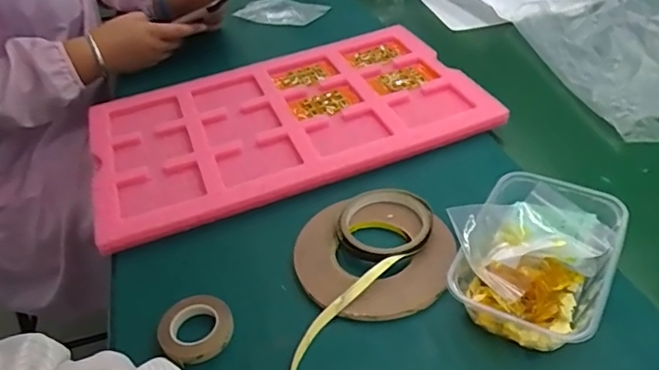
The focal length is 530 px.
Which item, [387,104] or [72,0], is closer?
[387,104]

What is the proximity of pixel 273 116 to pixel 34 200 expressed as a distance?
0.491m

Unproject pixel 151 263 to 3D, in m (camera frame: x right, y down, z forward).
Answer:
(-0.178, 0.079, 0.528)

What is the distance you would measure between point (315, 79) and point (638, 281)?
1.580ft

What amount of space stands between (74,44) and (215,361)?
0.615 m

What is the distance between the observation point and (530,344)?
16.55 inches

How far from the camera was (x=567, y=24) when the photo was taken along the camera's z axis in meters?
0.833

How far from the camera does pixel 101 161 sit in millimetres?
687

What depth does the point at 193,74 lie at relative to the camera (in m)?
0.839

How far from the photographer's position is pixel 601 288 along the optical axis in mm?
407

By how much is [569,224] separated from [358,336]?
0.214 m

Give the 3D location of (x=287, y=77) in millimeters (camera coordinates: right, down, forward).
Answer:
(-63, -165, 801)

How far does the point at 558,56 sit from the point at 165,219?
22.99 inches

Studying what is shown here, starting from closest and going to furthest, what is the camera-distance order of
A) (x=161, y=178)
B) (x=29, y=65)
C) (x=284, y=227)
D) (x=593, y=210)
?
(x=593, y=210), (x=284, y=227), (x=161, y=178), (x=29, y=65)

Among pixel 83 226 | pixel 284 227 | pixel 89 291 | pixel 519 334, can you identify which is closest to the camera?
pixel 519 334

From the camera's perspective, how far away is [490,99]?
0.656 meters

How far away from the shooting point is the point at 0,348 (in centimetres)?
38.9

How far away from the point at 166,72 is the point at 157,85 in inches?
1.35

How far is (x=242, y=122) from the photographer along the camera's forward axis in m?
0.725

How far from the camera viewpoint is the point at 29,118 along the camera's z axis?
0.802 meters

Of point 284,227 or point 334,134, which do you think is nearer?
point 284,227

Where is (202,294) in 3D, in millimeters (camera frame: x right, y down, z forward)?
(-118, 102, 489)

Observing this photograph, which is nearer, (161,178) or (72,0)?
(161,178)
